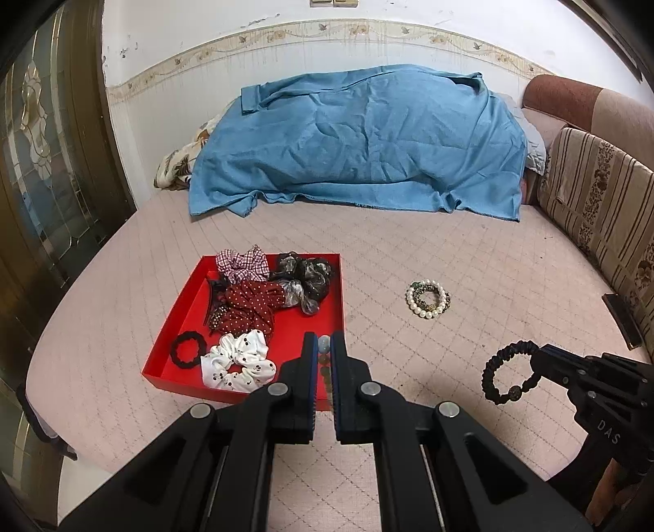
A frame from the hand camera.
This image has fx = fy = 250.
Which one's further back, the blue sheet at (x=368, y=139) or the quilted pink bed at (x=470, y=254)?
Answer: The blue sheet
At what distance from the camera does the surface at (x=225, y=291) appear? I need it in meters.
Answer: 0.308 meters
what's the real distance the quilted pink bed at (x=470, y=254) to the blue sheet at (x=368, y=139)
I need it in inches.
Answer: 14.2 inches
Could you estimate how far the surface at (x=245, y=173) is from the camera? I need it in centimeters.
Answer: 60.7 centimeters
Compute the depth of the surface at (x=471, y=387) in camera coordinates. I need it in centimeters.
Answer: 24.2 centimeters
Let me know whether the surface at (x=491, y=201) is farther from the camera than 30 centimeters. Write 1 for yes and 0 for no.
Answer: 1
